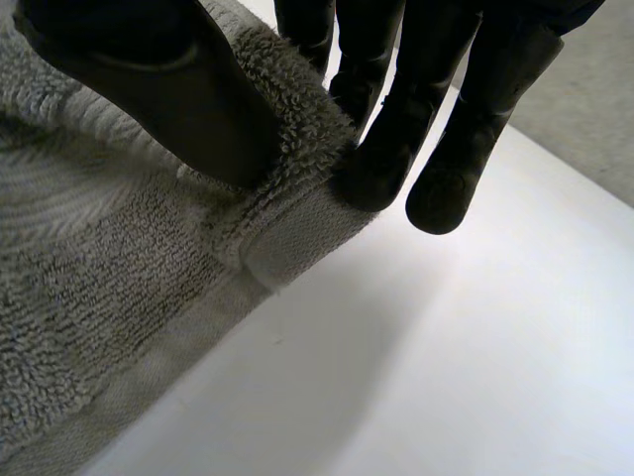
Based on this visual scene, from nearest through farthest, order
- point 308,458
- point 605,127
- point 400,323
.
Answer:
1. point 308,458
2. point 400,323
3. point 605,127

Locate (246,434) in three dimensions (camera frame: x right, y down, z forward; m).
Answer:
(-0.024, 0.071, 0.137)

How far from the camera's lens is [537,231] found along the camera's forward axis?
0.327 m

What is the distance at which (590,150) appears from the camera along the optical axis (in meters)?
0.529

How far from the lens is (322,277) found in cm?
19.9

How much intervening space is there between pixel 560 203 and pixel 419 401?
0.343 m

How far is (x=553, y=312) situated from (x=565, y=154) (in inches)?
15.67

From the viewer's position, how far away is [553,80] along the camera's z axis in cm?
52.8

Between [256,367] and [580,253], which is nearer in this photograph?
[256,367]

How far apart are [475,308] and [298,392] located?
4.84 inches

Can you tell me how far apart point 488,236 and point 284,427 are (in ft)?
0.696

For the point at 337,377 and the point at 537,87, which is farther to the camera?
the point at 537,87

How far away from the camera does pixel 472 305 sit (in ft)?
0.736

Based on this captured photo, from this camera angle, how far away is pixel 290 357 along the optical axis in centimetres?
16.2

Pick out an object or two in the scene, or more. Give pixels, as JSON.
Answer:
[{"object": "towel", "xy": [130, 258]}]

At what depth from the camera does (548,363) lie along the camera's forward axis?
0.214 metres

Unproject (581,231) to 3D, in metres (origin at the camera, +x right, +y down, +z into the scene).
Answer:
(0.258, -0.003, 0.373)

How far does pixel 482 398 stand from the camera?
182 millimetres
